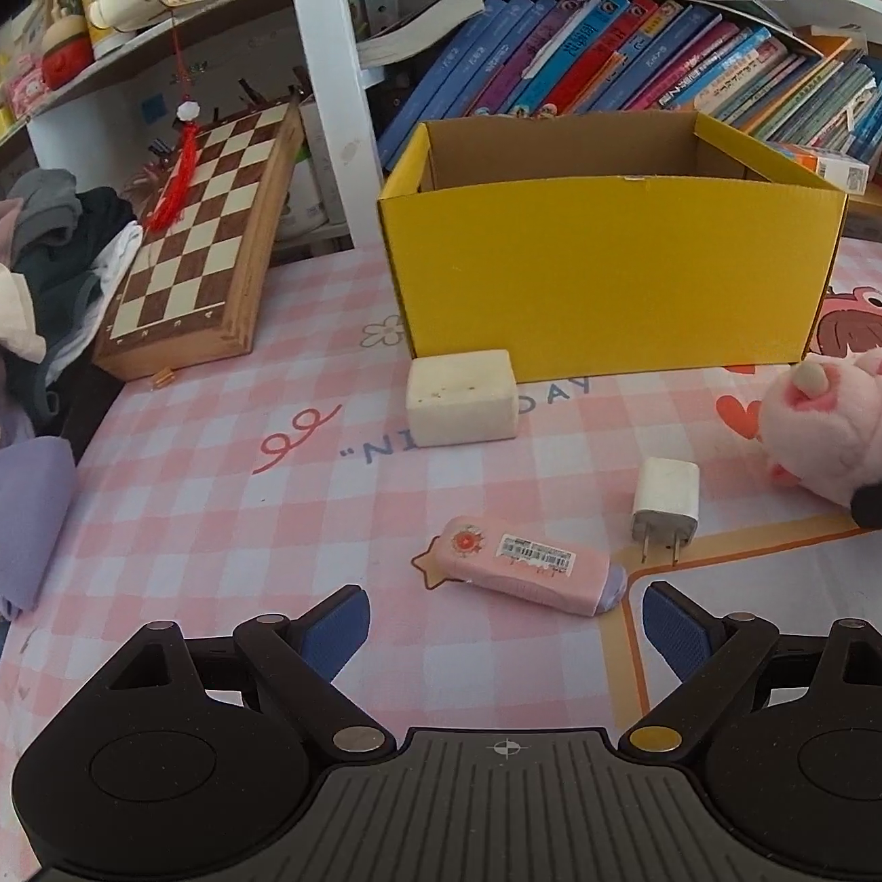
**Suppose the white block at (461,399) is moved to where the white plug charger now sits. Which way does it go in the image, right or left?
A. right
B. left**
A.

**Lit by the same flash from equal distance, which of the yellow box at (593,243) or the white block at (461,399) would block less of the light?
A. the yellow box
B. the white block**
B.

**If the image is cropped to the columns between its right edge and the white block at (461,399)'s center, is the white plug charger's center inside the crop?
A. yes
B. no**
A.

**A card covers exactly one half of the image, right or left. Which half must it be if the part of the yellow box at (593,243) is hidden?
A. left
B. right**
B.

